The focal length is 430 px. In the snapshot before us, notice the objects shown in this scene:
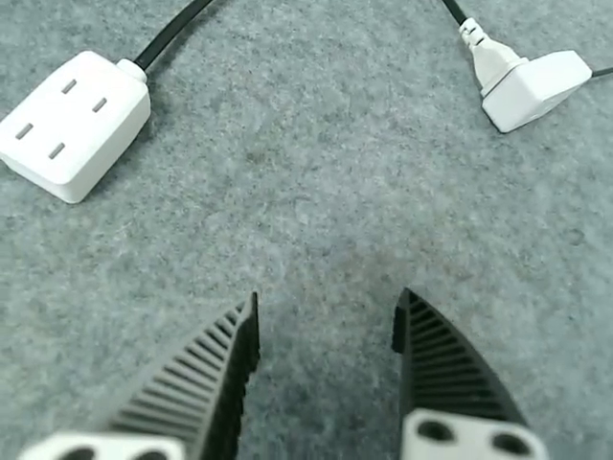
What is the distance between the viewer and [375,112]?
181mm

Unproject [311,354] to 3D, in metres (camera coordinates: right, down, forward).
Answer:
(0.005, 0.043, 0.149)

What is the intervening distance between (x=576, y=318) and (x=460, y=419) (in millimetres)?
131

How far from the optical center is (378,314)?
0.517 feet

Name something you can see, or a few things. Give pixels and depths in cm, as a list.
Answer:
- wedge-shaped socket (535,88): 17.9 cm
- outlet block (72,125): 13.2 cm

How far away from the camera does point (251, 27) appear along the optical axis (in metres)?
0.178

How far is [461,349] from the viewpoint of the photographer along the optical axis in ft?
0.319

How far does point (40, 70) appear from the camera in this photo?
0.151 metres

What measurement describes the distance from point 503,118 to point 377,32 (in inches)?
2.65

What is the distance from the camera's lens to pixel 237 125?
0.164 meters

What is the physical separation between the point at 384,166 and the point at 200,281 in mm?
85

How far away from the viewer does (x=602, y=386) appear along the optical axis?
0.169m

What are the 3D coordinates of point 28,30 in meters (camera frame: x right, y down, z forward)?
(-0.095, -0.070, 0.153)

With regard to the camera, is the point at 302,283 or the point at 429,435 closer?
the point at 429,435

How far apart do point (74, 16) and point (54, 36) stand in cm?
1.1

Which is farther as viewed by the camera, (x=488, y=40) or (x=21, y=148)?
(x=488, y=40)

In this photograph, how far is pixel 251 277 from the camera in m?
0.150

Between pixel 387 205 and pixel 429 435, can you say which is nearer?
pixel 429 435
